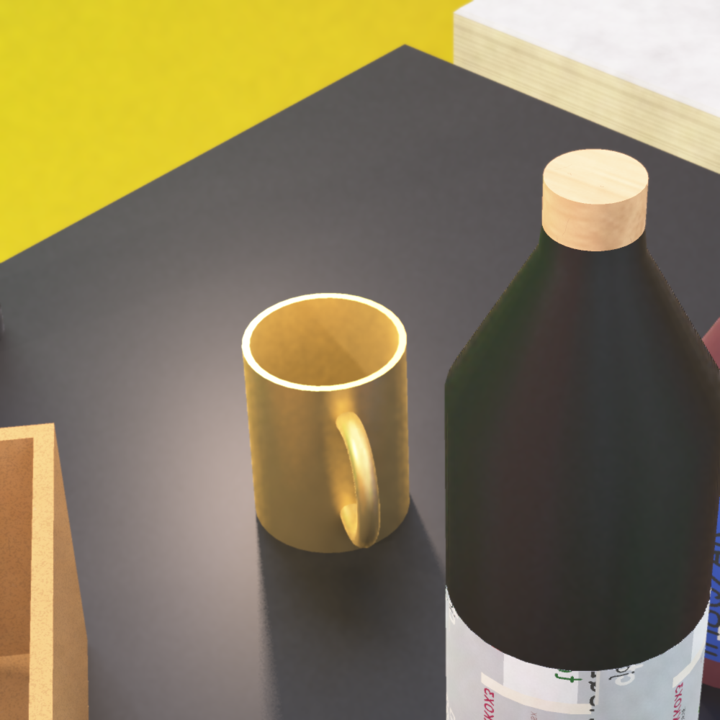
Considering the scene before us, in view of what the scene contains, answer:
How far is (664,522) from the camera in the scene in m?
0.612

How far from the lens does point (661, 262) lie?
1098mm

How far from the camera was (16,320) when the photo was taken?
3.523 ft

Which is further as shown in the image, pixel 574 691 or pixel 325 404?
pixel 325 404

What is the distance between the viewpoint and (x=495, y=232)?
1127mm

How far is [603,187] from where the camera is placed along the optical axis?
579 millimetres

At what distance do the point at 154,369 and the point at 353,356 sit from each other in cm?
14.1

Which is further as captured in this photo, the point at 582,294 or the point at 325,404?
the point at 325,404

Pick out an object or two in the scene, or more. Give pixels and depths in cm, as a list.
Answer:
- bottle (582, 474): 59.6 cm

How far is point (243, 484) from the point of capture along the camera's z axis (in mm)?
960

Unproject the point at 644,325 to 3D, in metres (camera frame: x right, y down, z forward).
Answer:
(0.083, -0.010, 0.592)

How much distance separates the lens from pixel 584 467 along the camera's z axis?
595mm

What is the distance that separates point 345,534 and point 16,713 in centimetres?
16.8

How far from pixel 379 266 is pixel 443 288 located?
0.133 ft

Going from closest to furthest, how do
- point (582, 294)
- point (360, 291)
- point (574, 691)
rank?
point (582, 294), point (574, 691), point (360, 291)

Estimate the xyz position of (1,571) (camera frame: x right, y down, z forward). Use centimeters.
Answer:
(-14.8, 8.7, 84.1)

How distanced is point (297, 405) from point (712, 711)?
216mm

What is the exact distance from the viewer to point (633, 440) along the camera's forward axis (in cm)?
59.5
